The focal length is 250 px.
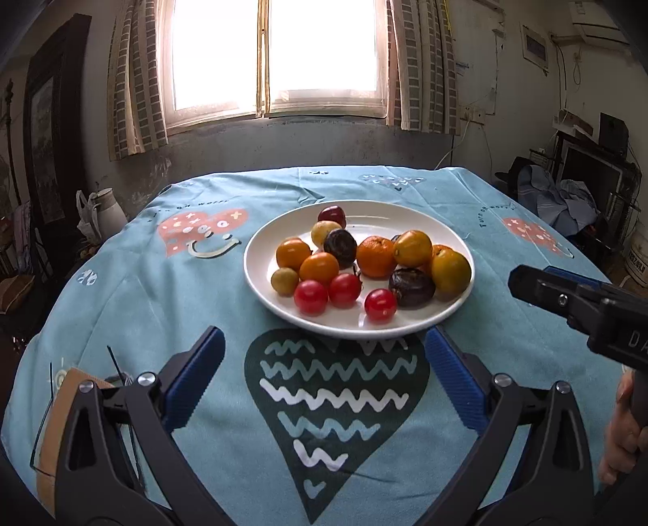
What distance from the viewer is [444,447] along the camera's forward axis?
0.116 metres

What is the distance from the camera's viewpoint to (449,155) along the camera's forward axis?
3.442 feet

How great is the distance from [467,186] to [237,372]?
24.01 inches

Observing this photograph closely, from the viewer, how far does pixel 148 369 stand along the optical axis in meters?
0.159

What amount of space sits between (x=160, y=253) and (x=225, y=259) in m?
0.104

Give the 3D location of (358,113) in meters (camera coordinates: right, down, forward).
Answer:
(0.150, -0.630, 0.956)

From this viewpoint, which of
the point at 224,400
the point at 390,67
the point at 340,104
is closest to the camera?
the point at 224,400

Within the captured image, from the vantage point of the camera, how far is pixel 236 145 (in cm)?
99.7

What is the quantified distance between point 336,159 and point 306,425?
109.6cm

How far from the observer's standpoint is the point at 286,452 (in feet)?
0.401

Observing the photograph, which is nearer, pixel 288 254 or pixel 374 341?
pixel 374 341

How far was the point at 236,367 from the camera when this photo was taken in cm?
17.6

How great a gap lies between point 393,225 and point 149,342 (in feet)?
1.108

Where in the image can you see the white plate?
(263,283)

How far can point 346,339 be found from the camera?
0.669ft

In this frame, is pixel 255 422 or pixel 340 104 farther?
pixel 340 104

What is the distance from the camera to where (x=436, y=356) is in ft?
0.316

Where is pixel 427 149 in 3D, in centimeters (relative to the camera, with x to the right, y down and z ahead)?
(50.2, -52.0, 105.5)
